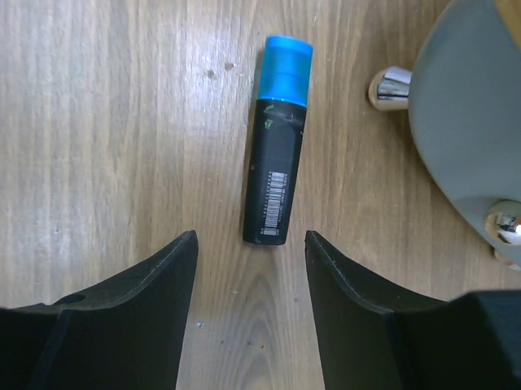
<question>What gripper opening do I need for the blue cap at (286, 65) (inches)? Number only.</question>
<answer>1.0</answer>
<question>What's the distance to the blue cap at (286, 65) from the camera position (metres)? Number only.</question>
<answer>0.158</answer>
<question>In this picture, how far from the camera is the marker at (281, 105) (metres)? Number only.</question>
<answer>0.159</answer>
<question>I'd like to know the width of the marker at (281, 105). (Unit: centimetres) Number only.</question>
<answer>2.5</answer>
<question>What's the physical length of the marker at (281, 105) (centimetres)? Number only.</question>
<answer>10.5</answer>
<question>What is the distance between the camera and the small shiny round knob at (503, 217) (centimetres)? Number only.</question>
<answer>15.3</answer>
